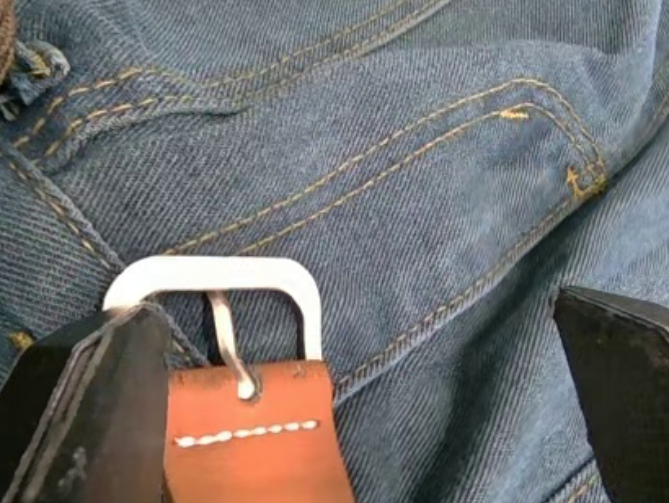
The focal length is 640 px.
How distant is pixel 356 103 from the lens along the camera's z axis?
0.475ft

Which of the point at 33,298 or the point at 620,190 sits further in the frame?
the point at 620,190

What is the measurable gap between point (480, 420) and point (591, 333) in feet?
0.13

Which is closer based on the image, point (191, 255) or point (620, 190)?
point (191, 255)

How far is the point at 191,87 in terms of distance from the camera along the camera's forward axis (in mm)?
128

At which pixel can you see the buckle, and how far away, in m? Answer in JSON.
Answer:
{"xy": [217, 299], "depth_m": 0.112}

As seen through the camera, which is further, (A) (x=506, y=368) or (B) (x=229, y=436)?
(A) (x=506, y=368)

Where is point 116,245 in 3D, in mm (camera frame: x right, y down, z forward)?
(-36, -1, 105)

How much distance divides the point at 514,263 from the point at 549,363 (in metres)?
0.03

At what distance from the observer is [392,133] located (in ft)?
0.48

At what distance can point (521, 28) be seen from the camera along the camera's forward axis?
0.19 meters

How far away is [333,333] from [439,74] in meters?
0.07

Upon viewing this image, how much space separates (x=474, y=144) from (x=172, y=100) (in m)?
0.07

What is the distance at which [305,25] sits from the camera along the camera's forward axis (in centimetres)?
16.3

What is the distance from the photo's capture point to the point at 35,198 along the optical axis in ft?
0.33

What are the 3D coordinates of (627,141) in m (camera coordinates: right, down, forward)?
(0.081, -0.030, 0.183)

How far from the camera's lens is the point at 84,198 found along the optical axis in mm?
104

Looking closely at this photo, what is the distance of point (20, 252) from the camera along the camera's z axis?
96 millimetres
